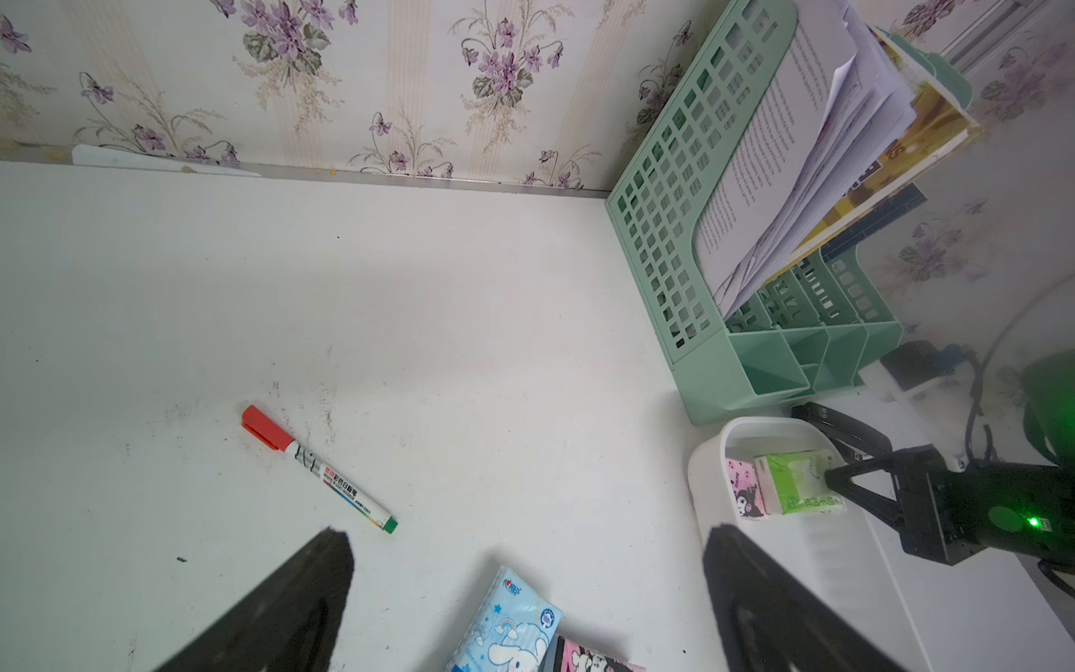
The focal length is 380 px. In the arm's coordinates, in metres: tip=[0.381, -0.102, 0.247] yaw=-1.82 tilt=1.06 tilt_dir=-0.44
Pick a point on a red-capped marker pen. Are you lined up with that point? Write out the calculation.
Red-capped marker pen: pixel (316, 469)
Where the gripper would land if lowered vertically: (429, 569)
Offset right in the image ≈ -0.095 m
Offset up in the image ≈ 0.061 m
Image right, in the arm's axes = (cos(yaw), sin(yaw)) = (cos(-1.82), sin(-1.82)) = (-0.247, -0.969)
Image up, in the arm's axes = (-sin(yaw), cos(yaw)) = (0.969, -0.247)
Move = offset right × image right + offset up × image up = -0.095 × (-0.247, -0.969) + 0.061 × (0.969, -0.247) = (0.083, 0.077) m
Goal = tip + move = (0.381, -0.102) + (0.083, 0.077) = (0.464, -0.025) m
Length of the move = √(0.083² + 0.077²) = 0.113 m
Lined up (within 0.02 m)? 0.113 ≥ 0.02, so no
